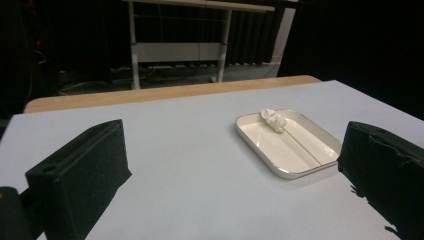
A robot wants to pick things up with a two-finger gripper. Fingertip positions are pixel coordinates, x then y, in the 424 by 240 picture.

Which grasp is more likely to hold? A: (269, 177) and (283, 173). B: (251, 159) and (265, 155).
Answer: B

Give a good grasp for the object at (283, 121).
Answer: [[240, 152], [261, 147]]

